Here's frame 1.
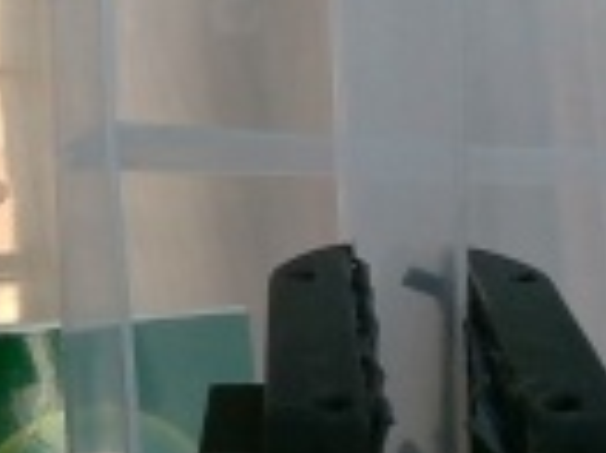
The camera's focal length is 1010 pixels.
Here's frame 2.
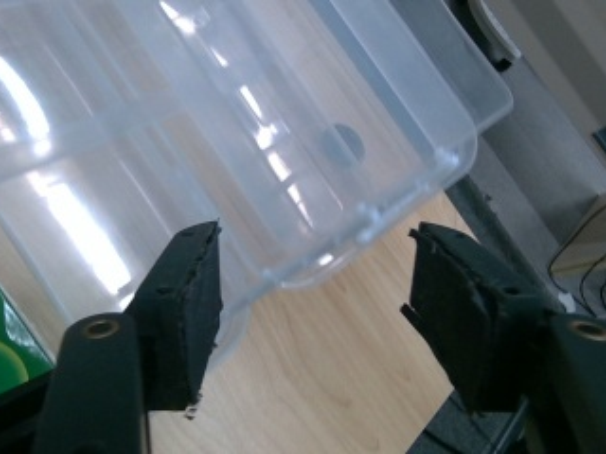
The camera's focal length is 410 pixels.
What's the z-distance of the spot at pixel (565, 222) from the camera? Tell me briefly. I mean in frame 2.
The spot at pixel (565, 222) is at a depth of 1.516 m.
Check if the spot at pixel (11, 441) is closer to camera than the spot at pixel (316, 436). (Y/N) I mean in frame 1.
N
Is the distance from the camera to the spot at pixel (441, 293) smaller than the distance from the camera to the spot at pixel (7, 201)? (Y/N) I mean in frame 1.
Y
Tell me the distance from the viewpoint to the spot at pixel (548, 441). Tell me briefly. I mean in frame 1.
The spot at pixel (548, 441) appears at a camera distance of 0.076 m.
